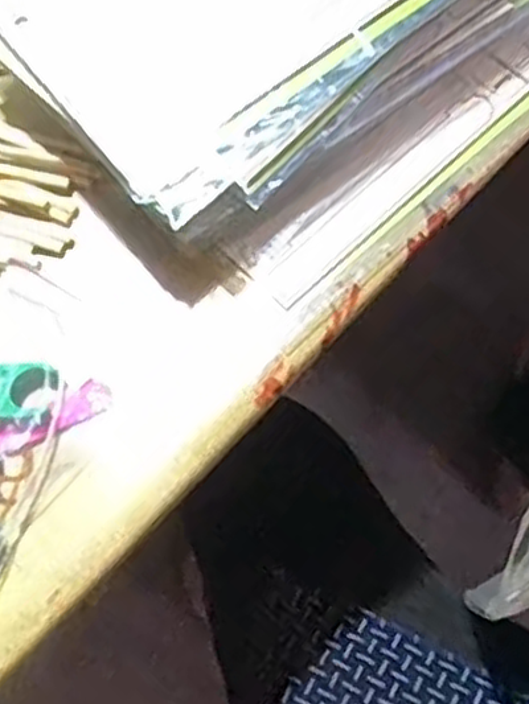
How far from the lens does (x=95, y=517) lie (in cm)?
34.1

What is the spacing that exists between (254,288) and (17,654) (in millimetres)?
166

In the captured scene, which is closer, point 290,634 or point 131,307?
point 131,307

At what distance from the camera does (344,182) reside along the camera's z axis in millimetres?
374

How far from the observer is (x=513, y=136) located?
395 mm

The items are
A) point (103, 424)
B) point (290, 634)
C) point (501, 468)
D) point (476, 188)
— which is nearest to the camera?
point (103, 424)

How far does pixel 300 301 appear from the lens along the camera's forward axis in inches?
14.33

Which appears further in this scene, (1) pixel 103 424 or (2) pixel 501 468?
(2) pixel 501 468

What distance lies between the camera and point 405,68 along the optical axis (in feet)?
1.216

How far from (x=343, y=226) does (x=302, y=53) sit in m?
0.075

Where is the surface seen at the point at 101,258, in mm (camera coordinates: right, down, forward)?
(-71, -41, 378)

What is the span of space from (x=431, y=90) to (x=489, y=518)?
0.723 metres

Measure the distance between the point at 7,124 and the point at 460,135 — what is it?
0.696 ft

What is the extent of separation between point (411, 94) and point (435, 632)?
1.006 ft

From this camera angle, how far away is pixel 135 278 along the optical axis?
14.75 inches

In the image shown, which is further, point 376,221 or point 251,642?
point 251,642

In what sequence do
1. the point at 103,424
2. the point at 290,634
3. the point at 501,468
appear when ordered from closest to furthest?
1. the point at 103,424
2. the point at 290,634
3. the point at 501,468

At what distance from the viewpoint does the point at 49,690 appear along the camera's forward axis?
38.95 inches

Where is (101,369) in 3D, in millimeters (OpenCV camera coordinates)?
(-67, 7, 359)

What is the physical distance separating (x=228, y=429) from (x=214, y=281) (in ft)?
0.210

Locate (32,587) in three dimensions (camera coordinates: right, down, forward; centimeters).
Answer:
(-8.6, 8.7, 33.2)

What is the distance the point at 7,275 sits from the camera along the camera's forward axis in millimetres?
372

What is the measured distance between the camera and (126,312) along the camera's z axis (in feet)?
1.212
